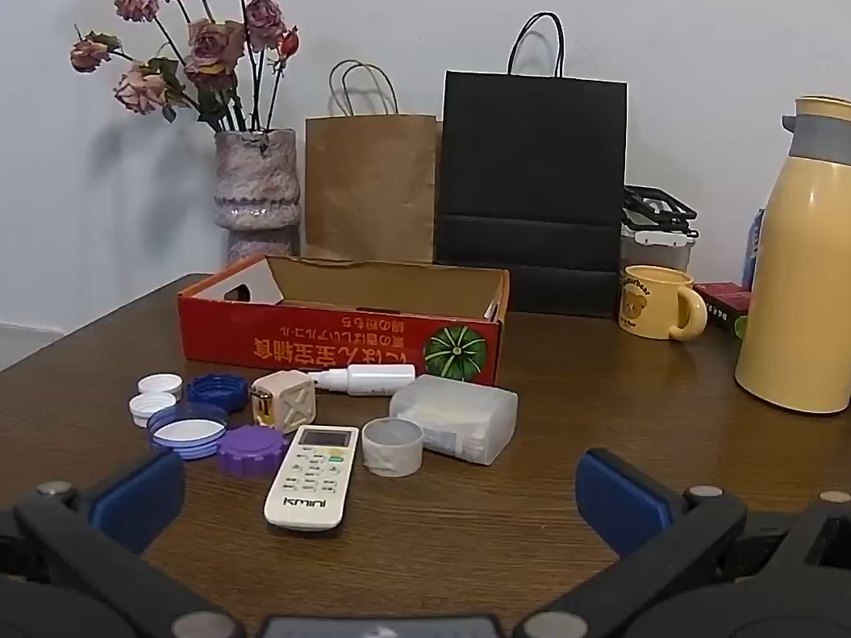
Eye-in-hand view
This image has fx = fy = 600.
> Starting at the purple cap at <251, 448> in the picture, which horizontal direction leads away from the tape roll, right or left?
Left
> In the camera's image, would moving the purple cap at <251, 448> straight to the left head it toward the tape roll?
No
